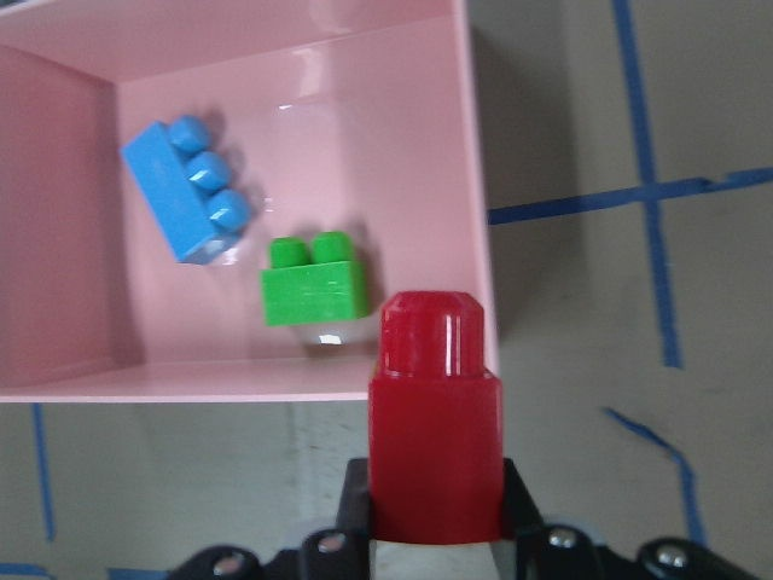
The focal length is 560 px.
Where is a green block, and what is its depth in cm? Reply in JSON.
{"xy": [312, 289], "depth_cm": 35.6}
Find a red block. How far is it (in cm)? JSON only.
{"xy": [436, 399], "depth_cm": 13.9}
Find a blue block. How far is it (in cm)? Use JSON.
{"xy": [178, 175], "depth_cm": 38.3}
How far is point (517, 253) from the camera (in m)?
0.356
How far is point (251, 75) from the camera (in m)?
0.406
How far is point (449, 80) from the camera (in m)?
0.366
